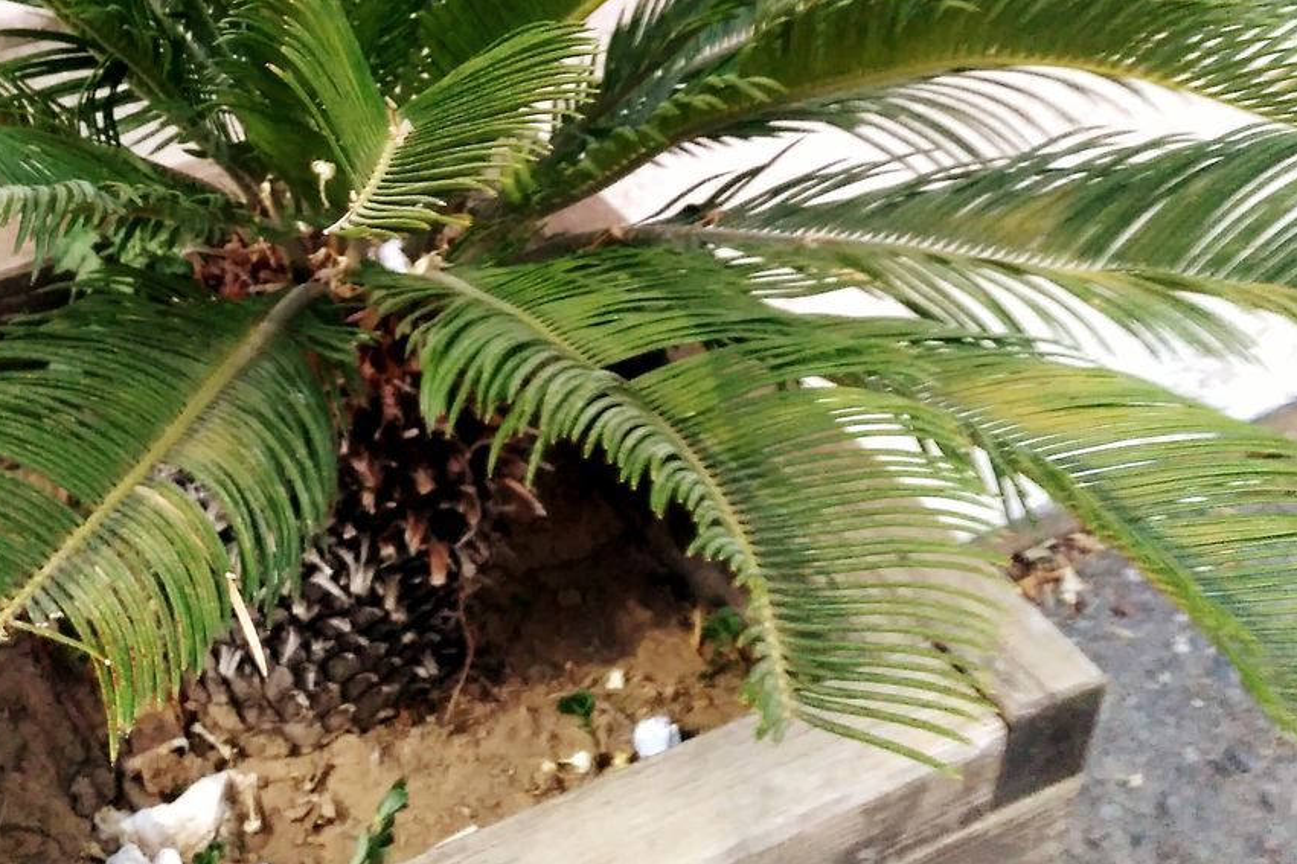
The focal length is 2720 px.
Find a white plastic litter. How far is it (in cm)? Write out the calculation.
Pixel: (172, 819)
Edge pixels: (104, 841), (230, 802)
Size in pixels = √((230 - 104)² + (841 - 802)²) = 132 px
Physical size ≈ 8.5 cm
Depth = focal length · physical size / size in pixels = 2720 · 8.5 / 132 = 175.2 cm
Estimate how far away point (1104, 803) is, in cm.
228.4
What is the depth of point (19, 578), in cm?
134.5
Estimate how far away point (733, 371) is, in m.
1.452
